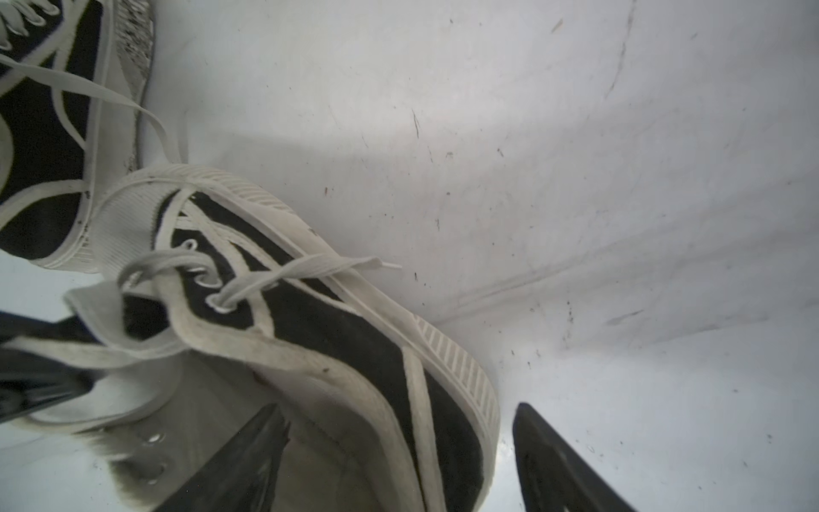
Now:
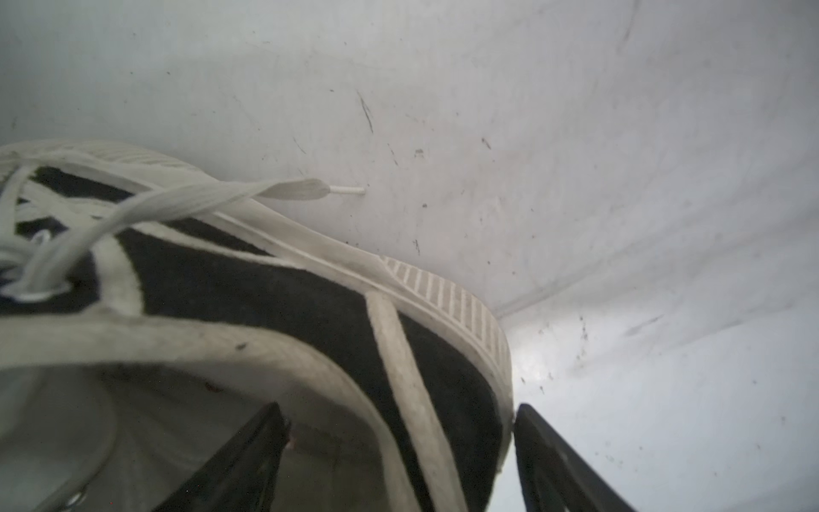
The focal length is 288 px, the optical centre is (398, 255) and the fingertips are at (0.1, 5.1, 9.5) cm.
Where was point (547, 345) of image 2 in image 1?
[537, 323]
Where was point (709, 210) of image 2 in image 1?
[682, 222]
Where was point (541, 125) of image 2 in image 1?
[544, 143]
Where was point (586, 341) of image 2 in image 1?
[571, 325]
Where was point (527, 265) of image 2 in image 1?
[524, 249]
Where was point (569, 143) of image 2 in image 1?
[565, 158]
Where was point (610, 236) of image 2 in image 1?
[595, 234]
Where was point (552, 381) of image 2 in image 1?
[538, 358]
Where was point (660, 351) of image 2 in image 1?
[639, 344]
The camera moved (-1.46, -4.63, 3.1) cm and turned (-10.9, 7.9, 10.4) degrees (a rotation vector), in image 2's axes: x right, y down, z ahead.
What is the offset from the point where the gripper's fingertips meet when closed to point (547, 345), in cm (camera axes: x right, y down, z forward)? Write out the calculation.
Match in image 1: (537, 323)
Lens distortion: small
Corrected for the turn = (537, 323) rotated by (10.9, -7.9, -10.4) degrees = (493, 244)
Disparity in y = 244 - 345 = -101 px
Pixels from centre = 244 - 255 = -11 px
Depth = (focal length · move down - pixels from centre · move ahead) / disparity = (288 · (-4.63) - (-11) · 3.1) / (-101) = (-1333.44 - (-34.1)) / (-101) = -1299.34 / (-101) = 12.9 cm
Right of the camera ≈ 6.7 cm
Down from the camera ≈ 3.8 cm
Offset = (right, down, depth) - fingertips = (6.7, 3.8, 12.9) - (0.1, 5.1, 9.5) = (6.6, -1.3, 3.4) cm
Between the fingers? no
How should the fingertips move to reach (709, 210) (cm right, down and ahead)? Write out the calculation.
Match in image 1: (682, 222)
Lens distortion: small
Corrected for the turn = (682, 222) rotated by (10.9, -7.9, -10.4) degrees = (611, 127)
Disparity in x = 611 - 709 = -98 px
Pixels from centre = 611 - 398 = 213 px
Depth = (focal length · move right - pixels from centre · move ahead) / disparity = (288 · (-1.46) - 213 · 3.1) / (-98) = (-420.48 - 660.3) / (-98) = -1080.78 / (-98) = 11.0 cm
Right of the camera = (x - centre x) · depth / focal length = (709 - 398) · 11.0 / 288 = 11.9 cm
Down from the camera = (y - centre y) · depth / focal length = (210 - 255) · 11.0 / 288 = -1.7 cm
Offset = (right, down, depth) - fingertips = (11.9, -1.7, 11.0) - (0.1, 5.1, 9.5) = (11.8, -6.8, 1.5) cm
Between the fingers? no
